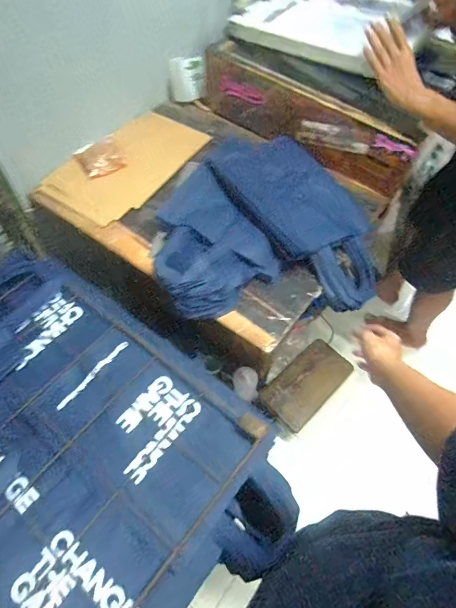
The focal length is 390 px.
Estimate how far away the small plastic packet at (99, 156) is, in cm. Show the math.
Edges: (81, 168), (120, 149)
Actual size ≈ 10.9 cm
Apparent size = √((120 - 81)² + (168 - 149)²) = 43 px
Depth = focal length × actual size / apparent size = 390 × 10.9 / 43 = 98.9 cm
